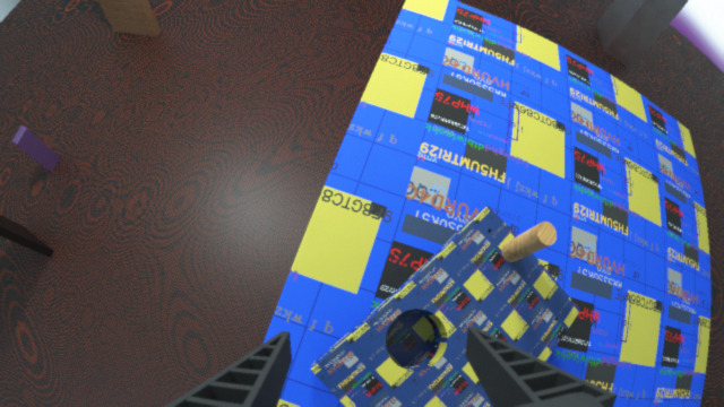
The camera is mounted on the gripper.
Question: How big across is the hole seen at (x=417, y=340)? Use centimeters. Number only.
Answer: 5

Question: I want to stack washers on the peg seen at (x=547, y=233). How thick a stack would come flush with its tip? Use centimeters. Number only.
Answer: 6

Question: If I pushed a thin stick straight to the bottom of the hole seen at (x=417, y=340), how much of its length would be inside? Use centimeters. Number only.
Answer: 3

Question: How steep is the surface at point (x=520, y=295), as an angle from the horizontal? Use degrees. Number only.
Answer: 0

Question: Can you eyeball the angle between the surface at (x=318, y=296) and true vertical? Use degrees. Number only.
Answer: 90

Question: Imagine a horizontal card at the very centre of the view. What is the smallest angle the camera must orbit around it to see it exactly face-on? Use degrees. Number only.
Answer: 22

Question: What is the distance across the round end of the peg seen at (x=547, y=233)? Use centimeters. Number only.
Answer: 2

